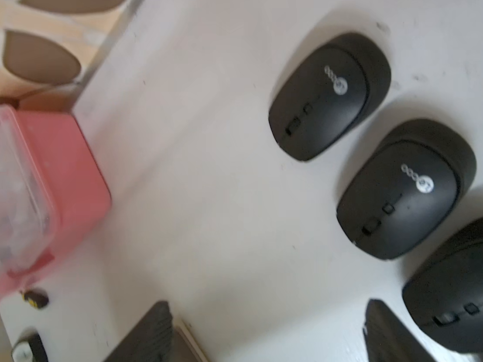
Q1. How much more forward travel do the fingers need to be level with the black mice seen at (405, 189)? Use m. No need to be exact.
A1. 0.09

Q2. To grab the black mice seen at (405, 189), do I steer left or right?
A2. right

